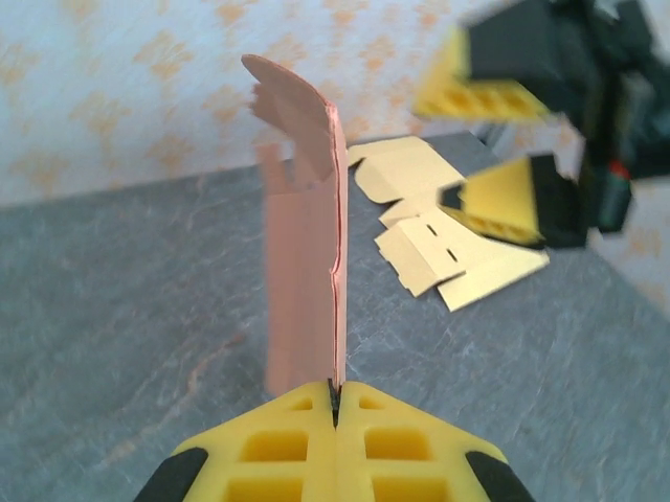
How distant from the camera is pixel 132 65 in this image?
0.427m

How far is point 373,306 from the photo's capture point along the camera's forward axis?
0.497 m

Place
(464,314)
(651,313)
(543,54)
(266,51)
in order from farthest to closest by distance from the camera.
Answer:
(651,313) → (464,314) → (266,51) → (543,54)

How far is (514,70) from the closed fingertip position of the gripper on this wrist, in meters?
0.143

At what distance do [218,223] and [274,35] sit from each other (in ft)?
0.768

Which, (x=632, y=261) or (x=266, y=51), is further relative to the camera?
(x=632, y=261)

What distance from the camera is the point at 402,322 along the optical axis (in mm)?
492

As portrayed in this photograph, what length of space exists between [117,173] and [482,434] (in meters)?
0.519

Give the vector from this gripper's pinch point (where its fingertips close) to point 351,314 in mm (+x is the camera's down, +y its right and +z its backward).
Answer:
(38, 24, -389)

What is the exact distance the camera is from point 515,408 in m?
0.455

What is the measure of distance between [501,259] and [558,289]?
10.8cm

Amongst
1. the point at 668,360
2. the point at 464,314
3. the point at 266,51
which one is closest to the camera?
the point at 266,51

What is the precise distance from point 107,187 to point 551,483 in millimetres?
601

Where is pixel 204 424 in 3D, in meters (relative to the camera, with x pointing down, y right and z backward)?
(0.155, -0.113, -0.369)

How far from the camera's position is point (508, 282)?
579 mm

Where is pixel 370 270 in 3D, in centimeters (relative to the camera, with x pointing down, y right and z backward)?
(2.4, 5.2, -53.2)

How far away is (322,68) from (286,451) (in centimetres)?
55.1

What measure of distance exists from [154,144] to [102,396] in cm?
30.1

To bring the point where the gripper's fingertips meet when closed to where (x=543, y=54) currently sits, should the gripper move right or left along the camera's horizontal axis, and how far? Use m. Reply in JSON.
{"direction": "right", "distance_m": 0.081}

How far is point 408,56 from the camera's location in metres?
0.605

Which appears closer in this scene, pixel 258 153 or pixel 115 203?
pixel 115 203

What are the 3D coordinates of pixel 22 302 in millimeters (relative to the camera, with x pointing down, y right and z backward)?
(50, -300, -397)

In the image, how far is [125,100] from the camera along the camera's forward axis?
450mm

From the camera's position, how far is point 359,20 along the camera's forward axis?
1.700 feet

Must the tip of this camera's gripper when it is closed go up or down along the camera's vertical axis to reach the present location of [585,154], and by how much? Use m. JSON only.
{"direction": "up", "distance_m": 0.081}

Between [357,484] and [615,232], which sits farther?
[615,232]

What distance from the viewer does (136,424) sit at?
0.355 metres
